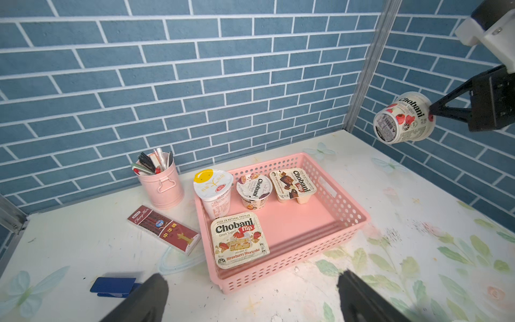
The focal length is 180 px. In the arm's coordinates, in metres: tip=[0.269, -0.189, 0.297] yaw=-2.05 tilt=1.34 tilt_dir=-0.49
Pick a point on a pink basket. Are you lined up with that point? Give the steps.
Pink basket: at (300, 223)
Where the gripper would land if it went straight down: below the image
Gap right in the image: about 0.133 m
Gap up in the image: about 0.230 m
Image right, in the arm's axes = (cos(yaw), sin(yaw)) = (cos(-2.05), sin(-2.05)) = (-0.461, -0.887)
Image up, in the arm's axes = (-sin(yaw), cos(yaw)) = (0.887, -0.461)
Move = gap right * image right + gap up * image up = 0.133 * (-0.461, -0.887) + 0.230 * (0.887, -0.461) = (0.143, -0.224) m
Target = tip + move = (0.269, -0.189) + (0.143, -0.224) = (0.412, -0.413) m
Distance to move = sqrt(0.143^2 + (-0.224)^2) = 0.266 m
Lined up (within 0.02 m)? 0.266 >= 0.02, so no
